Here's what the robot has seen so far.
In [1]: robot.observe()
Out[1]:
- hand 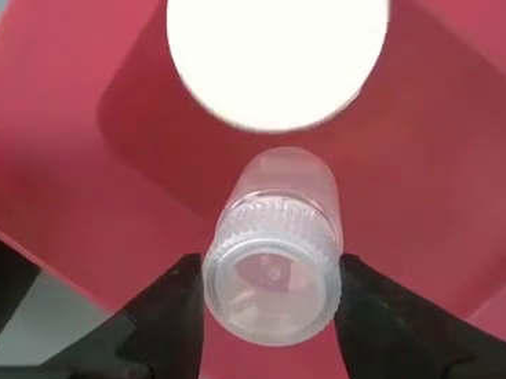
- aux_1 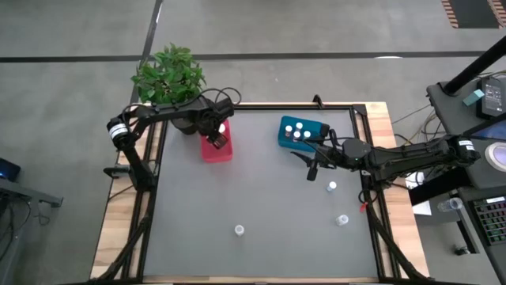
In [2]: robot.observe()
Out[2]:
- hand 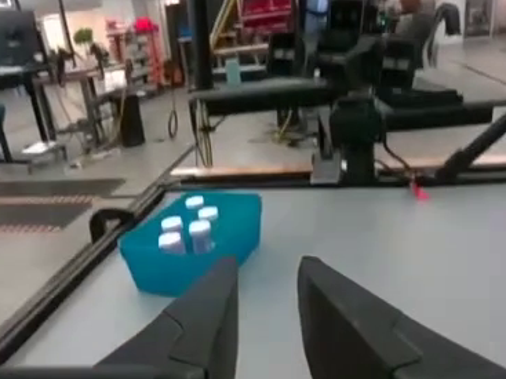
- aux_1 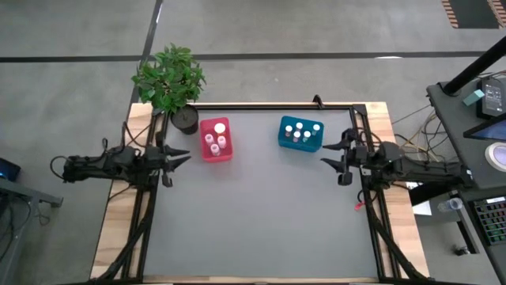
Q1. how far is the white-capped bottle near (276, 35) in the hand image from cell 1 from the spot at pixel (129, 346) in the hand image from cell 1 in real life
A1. roughly 7.0 cm

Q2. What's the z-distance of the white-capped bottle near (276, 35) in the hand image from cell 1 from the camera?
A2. roughly 9.7 cm

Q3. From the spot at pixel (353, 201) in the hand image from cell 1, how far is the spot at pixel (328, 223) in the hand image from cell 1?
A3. roughly 7.0 cm

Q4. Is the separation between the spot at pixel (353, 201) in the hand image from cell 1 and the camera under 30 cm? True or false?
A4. true

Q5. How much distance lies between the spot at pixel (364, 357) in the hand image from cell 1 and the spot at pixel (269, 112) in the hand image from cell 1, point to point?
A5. roughly 5.5 cm

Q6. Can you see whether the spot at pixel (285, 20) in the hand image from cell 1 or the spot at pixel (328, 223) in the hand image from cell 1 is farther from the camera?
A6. the spot at pixel (328, 223) in the hand image from cell 1

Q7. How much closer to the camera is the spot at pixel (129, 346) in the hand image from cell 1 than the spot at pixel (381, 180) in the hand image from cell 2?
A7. 70.5 cm

